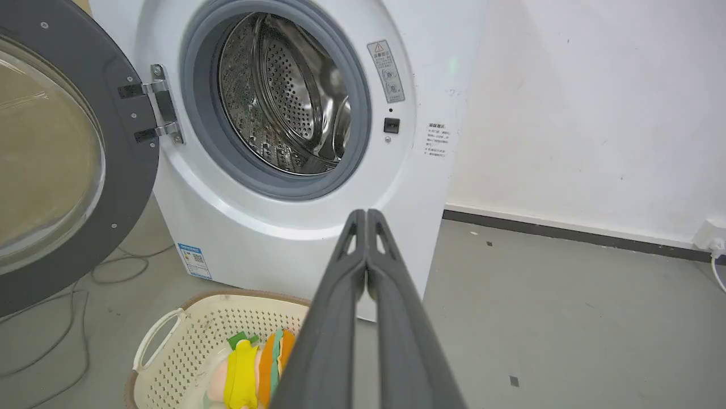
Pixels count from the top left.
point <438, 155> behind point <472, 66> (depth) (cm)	7
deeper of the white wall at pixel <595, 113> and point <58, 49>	white wall at pixel <595, 113>
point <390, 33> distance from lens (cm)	35
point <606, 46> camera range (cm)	68
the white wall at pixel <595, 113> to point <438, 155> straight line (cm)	68
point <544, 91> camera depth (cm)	76
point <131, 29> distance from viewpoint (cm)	42
